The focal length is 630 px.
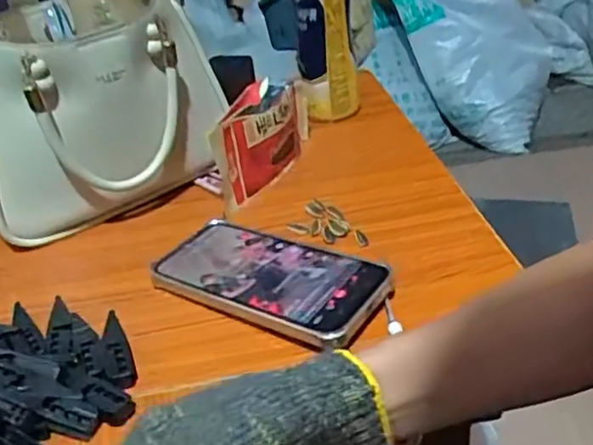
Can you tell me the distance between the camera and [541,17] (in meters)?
1.948

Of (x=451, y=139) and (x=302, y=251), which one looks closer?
(x=302, y=251)

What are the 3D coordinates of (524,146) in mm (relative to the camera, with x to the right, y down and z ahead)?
(631, -210, 1745)

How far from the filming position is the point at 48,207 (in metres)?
0.517

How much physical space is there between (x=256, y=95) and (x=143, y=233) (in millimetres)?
157

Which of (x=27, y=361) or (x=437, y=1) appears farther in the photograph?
(x=437, y=1)

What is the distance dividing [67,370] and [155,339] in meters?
0.061

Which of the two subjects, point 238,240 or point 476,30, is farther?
point 476,30

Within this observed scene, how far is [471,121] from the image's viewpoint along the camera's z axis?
1780 millimetres

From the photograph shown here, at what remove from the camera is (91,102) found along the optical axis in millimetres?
483

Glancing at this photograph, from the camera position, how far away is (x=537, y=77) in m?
1.786

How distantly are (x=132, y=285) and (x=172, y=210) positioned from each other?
10.3cm

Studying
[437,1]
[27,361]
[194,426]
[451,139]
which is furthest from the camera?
[451,139]

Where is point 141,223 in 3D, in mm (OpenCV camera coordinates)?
(-133, 1, 540)

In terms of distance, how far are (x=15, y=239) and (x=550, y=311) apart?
16.27 inches

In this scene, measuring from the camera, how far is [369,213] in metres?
0.524

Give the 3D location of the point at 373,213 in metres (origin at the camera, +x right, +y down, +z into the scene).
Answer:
(0.064, -0.007, 0.524)

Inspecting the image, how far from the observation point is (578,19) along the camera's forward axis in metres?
2.006

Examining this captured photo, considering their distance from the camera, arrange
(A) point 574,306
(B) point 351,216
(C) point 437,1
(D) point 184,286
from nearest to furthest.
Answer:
1. (A) point 574,306
2. (D) point 184,286
3. (B) point 351,216
4. (C) point 437,1

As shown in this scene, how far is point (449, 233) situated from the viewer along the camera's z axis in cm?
48.8

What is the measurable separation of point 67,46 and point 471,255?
0.330 metres

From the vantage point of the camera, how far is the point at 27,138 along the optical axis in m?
0.473

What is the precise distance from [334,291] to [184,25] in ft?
0.933
